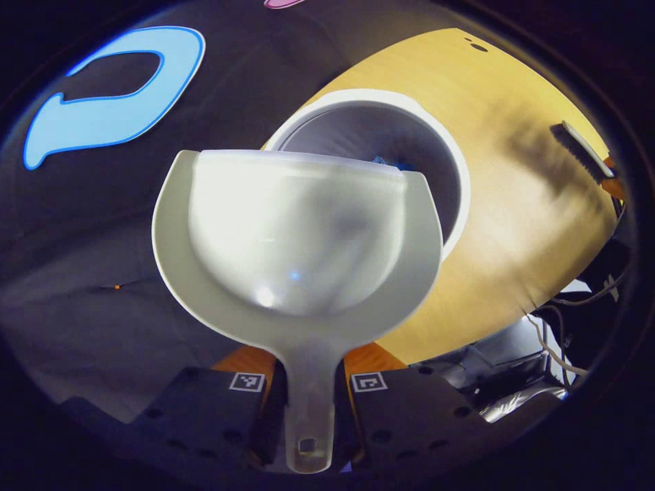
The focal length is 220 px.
range to the surface at x=178, y=296: 94mm.
range to the surface at x=396, y=228: 147mm.
range to the surface at x=321, y=388: 89mm.
